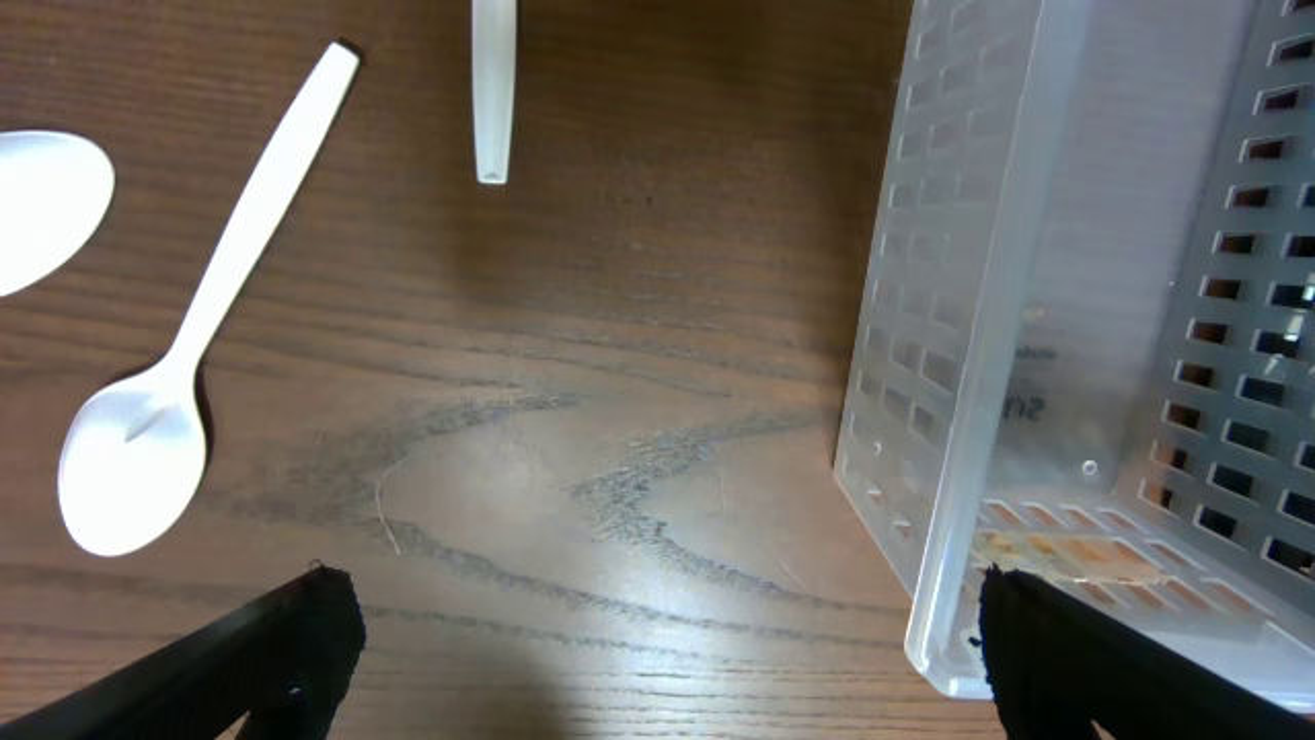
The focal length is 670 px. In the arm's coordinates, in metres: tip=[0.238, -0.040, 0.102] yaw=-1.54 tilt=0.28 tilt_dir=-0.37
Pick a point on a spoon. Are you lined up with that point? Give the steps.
Spoon: at (56, 171)
Where the gripper would land: (618, 407)
Error right in the picture: about -0.150 m
Error up in the picture: about 0.068 m
Picture right, in the arm's axes = (cos(yaw), sin(yaw)) = (cos(-1.54), sin(-1.54)) = (0.031, -1.000)
Picture up, in the arm's axes = (-sin(yaw), cos(yaw)) = (1.000, 0.031)
Move = error right * picture right + error up * picture up = -0.150 * (0.031, -1.000) + 0.068 * (1.000, 0.031) = (0.063, 0.152) m
New position = tip + move = (0.238, -0.040) + (0.063, 0.152) = (0.301, 0.112) m
Distance to move = sqrt(0.063^2 + 0.152^2) = 0.165 m
Lined up (within 0.02 m)? 0.165 >= 0.02, so no
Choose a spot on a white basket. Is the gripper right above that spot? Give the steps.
White basket: at (1090, 297)
Where the gripper would land: (618, 407)
Error right in the picture: about 0.150 m
Error up in the picture: about 0.035 m
Picture right, in the arm's axes = (cos(yaw), sin(yaw)) = (cos(-1.54), sin(-1.54)) = (0.031, -1.000)
Picture up, in the arm's axes = (-sin(yaw), cos(yaw)) = (1.000, 0.031)
Move = error right * picture right + error up * picture up = 0.150 * (0.031, -1.000) + 0.035 * (1.000, 0.031) = (0.040, -0.149) m
New position = tip + move = (0.238, -0.040) + (0.040, -0.149) = (0.278, -0.189) m
Distance to move = sqrt(0.040^2 + (-0.149)^2) = 0.154 m
Lined up (within 0.02 m)? 0.154 >= 0.02, so no
